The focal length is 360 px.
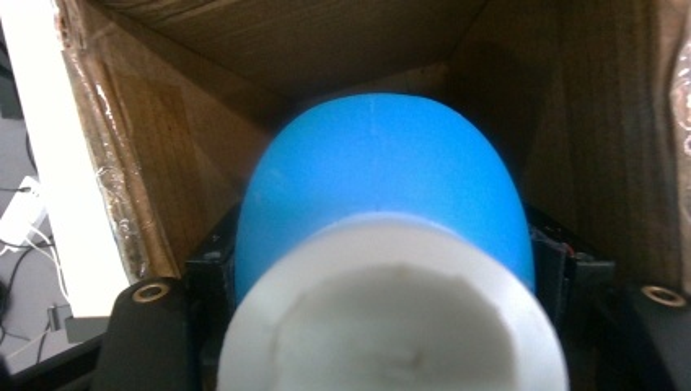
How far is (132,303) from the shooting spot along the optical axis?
6.3 cm

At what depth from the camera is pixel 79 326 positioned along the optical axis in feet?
0.93

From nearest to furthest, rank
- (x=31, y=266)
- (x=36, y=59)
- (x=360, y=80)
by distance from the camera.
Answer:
1. (x=360, y=80)
2. (x=36, y=59)
3. (x=31, y=266)

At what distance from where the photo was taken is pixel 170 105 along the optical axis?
84 mm

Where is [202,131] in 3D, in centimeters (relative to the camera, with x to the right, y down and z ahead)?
(-3.9, -1.8, 9.6)

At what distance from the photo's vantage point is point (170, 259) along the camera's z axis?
0.227 feet

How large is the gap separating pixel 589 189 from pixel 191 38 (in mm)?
103

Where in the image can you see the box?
[326, 41]

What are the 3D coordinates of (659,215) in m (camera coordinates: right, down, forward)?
(0.056, 0.004, 0.062)

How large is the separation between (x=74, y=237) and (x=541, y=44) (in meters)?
0.33

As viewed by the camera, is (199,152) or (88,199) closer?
(199,152)

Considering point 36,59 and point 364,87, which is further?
point 36,59

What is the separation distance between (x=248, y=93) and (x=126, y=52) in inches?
2.44

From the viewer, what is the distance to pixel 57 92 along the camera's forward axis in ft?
0.86

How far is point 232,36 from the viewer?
93mm

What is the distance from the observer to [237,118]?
11.9 cm

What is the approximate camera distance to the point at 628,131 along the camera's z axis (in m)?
0.07

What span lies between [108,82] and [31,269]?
1.36 meters
